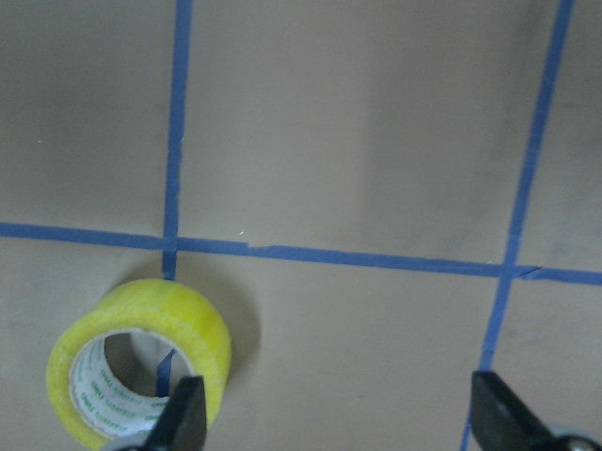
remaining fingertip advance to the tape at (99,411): 12.4 centimetres
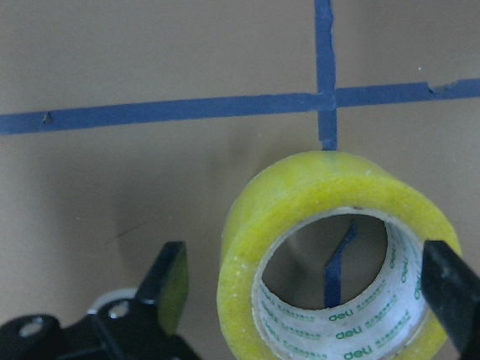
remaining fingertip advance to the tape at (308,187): 0.8 centimetres
